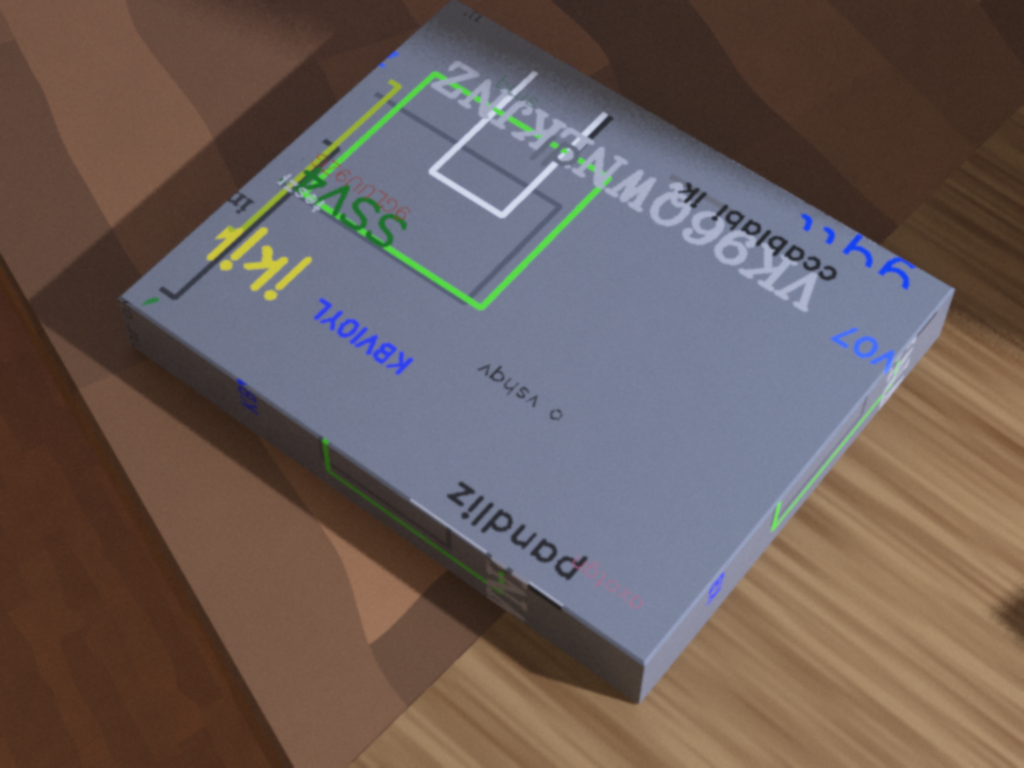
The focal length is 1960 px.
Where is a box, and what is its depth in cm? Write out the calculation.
Location: (541, 337)
Endpoints: (294, 141), (803, 502)
Size in the image = sqrt((803 - 294)^2 + (502 - 141)^2) = 624 px
Real size ≈ 18.4 cm
Depth = focal length * real size / size in the image = 1960 * 18.4 / 624 = 57.8 cm
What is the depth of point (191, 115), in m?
0.619
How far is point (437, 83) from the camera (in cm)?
59.5
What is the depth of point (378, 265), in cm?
55.6
